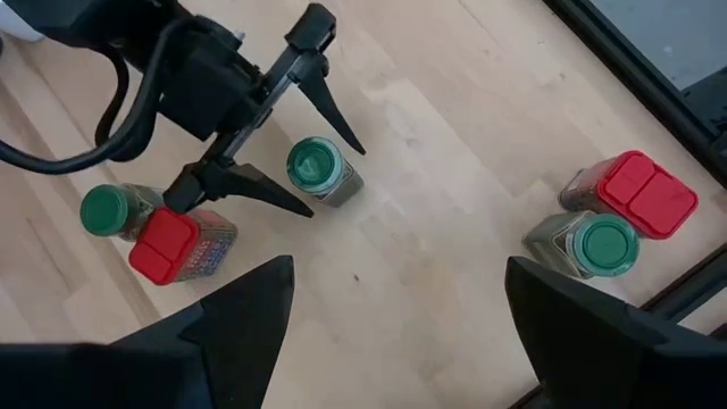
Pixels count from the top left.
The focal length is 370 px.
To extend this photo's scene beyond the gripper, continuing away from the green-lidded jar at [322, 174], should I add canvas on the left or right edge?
right
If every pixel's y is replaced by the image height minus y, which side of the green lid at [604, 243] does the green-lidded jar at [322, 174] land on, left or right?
left
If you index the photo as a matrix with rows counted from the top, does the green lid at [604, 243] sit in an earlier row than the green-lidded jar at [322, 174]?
no
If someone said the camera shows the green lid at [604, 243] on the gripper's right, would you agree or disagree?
agree
